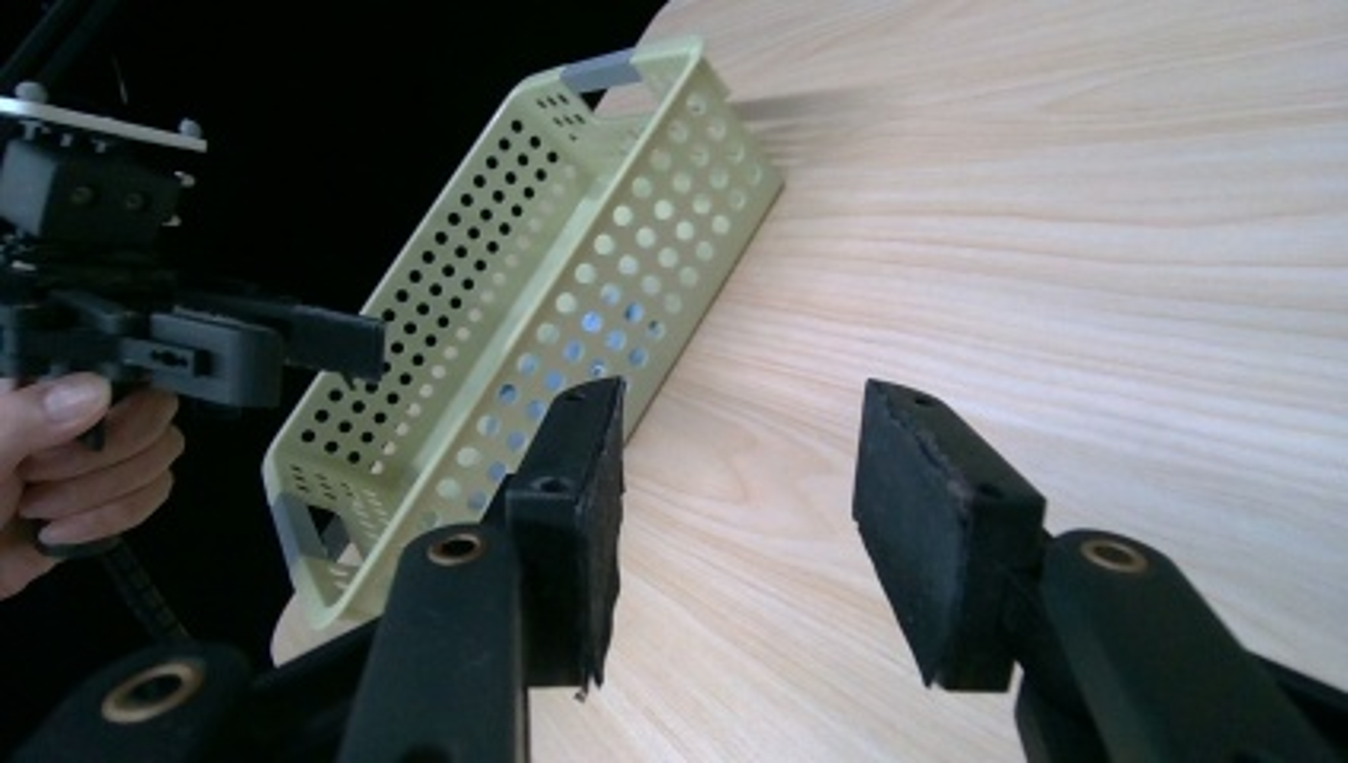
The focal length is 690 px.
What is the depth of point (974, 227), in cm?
25.8
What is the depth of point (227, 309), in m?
0.269
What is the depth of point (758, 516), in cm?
25.9
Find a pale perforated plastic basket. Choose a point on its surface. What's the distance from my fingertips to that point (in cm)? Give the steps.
Where the fingertips would meet: at (727, 421), depth ≈ 11.2 cm
Pale perforated plastic basket: at (554, 278), depth ≈ 27.9 cm
Forward = object depth − fingertip depth = 27.9 − 11.2 = 16.7 cm
Right of the fingertips ≈ -5.7 cm
Down from the fingertips ≈ -4.8 cm
Straight-line distance = √(forward² + right² + down²) = √(16.7² + (-5.7)² + (-4.8)²) = 18.3 cm
